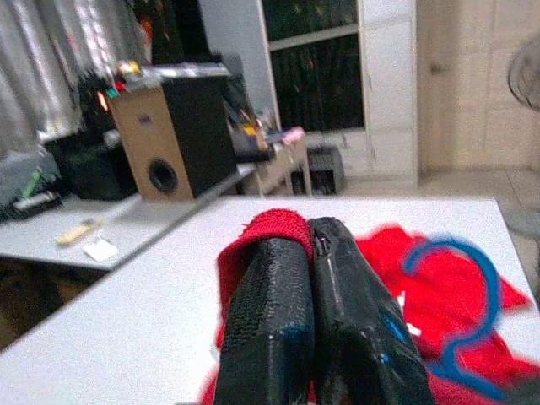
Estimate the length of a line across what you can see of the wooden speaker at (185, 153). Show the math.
Actual size: about 32.5 cm
Edge pixels: (163, 82), (199, 194)
Size in the image = sqrt((199 - 163)^2 + (194 - 82)^2) = 118 px
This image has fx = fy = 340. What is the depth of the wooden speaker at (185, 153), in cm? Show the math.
Depth = focal length * actual size / size in the image = 340 * 32.5 / 118 = 93.6 cm
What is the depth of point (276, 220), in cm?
8.3
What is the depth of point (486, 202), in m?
0.71
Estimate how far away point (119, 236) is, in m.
0.87
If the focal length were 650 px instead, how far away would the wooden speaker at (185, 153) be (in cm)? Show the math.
Depth = focal length * actual size / size in the image = 650 * 32.5 / 118 = 179.0 cm
